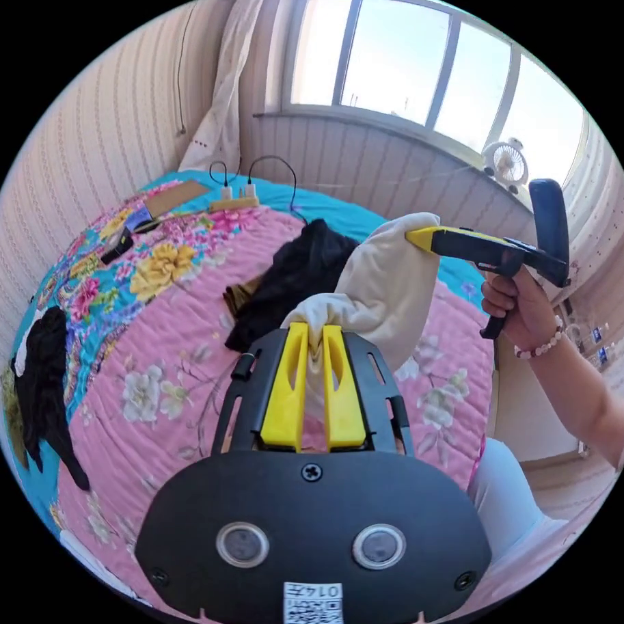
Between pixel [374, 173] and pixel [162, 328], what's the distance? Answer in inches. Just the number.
55.9
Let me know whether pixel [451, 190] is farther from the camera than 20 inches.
yes
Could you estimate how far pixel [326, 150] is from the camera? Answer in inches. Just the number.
42.8
